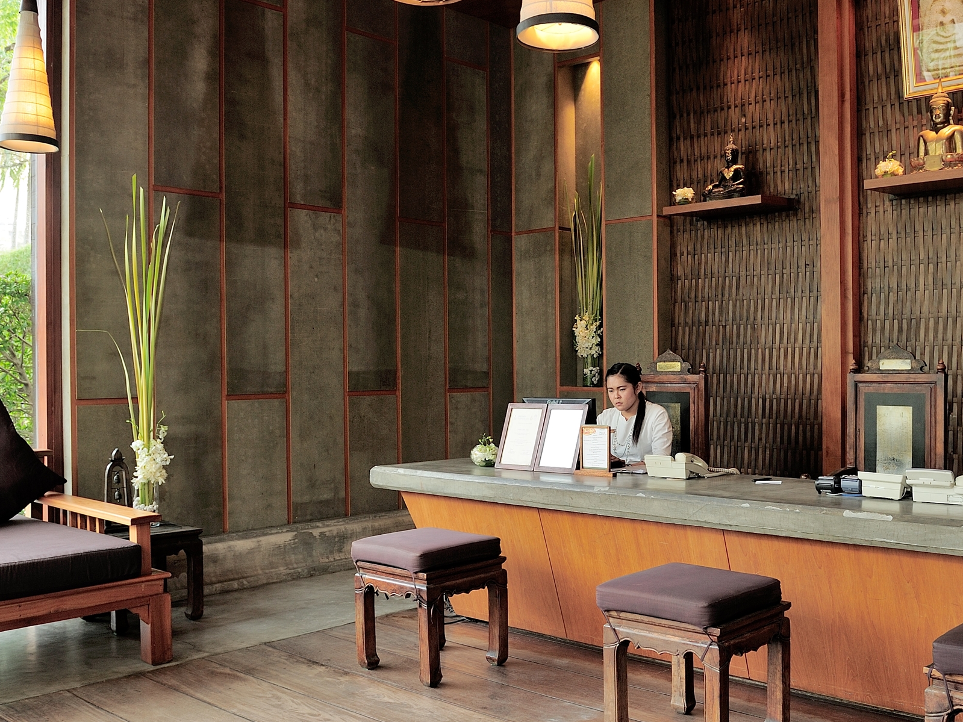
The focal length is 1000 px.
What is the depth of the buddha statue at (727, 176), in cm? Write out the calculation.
Opposite edges: (733, 138), (704, 199)
Physical size: about 40.8 cm
Apparent size = sqrt((733 - 704)^2 + (199 - 138)^2) = 68 px
Distance from the camera = focal length * physical size / apparent size = 1000 * 40.8 / 68 = 600.0 cm
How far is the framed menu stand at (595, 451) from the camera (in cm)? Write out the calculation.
Opposite edges: (594, 424), (594, 476)
Physical size: about 22.3 cm
Apparent size = 476 - 424 = 52 px
Distance from the camera = focal length * physical size / apparent size = 1000 * 22.3 / 52 = 428.8 cm
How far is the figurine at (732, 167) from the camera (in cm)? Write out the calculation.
Opposite edges: (733, 138), (704, 199)
Physical size: about 40.8 cm
Apparent size = sqrt((733 - 704)^2 + (199 - 138)^2) = 68 px
Distance from the camera = focal length * physical size / apparent size = 1000 * 40.8 / 68 = 600.0 cm
